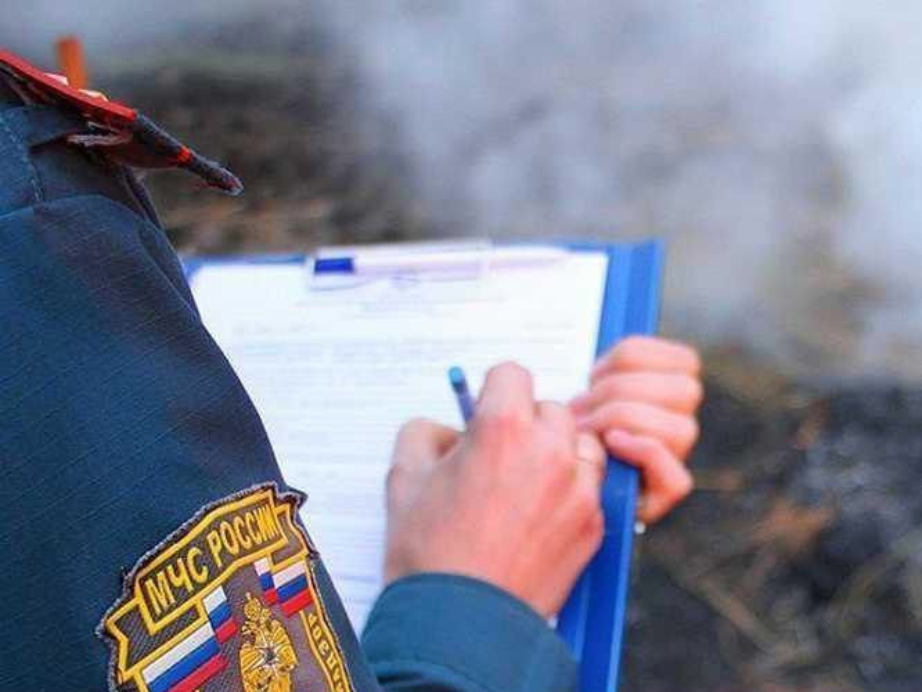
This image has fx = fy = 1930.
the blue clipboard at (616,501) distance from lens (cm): 92.1
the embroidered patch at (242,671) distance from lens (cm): 65.8
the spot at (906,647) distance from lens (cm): 135.4
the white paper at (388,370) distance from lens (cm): 98.8
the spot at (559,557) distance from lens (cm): 87.3
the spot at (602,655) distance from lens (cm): 87.7
